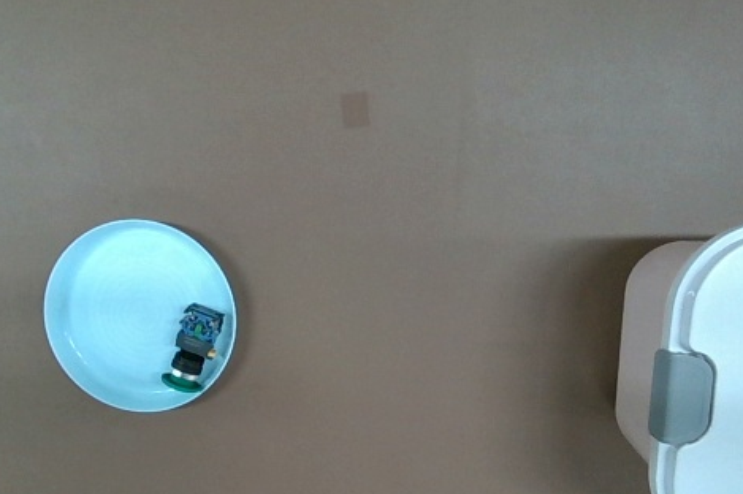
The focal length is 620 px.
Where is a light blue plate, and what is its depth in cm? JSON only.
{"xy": [125, 279], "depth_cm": 58.7}
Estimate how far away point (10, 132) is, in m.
0.572
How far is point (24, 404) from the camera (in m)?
0.622
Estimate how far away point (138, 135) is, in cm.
56.3
